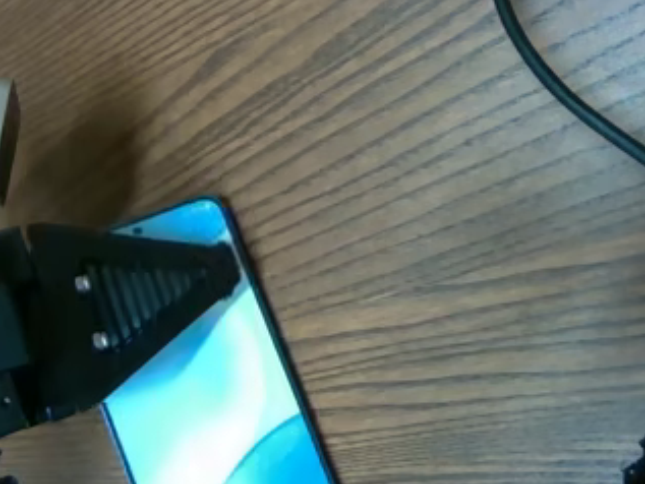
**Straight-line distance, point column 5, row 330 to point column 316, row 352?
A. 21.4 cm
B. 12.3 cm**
B

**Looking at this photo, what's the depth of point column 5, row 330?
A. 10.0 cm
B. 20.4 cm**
B

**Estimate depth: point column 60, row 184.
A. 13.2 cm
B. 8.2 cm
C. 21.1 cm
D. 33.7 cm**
D

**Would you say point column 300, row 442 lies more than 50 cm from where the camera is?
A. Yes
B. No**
B

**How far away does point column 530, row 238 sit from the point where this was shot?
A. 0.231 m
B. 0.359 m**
A

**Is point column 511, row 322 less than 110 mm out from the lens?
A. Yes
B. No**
B

